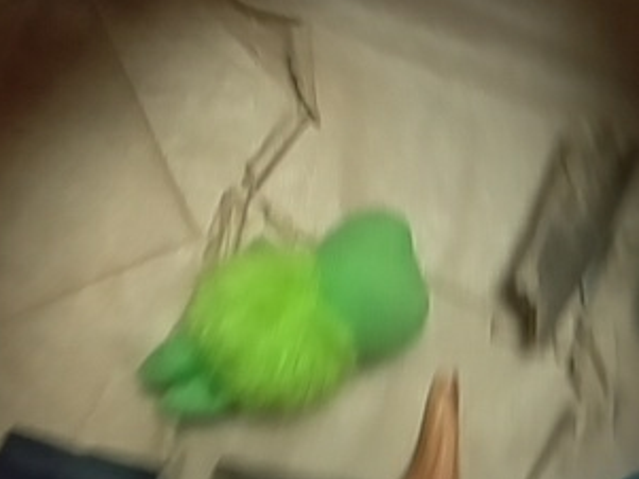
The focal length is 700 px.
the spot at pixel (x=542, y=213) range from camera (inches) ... 8.3
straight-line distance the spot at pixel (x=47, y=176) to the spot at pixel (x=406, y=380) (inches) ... 4.8
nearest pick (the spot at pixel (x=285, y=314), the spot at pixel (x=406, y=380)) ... spot at pixel (x=285, y=314)
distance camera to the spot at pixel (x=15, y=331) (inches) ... 7.6
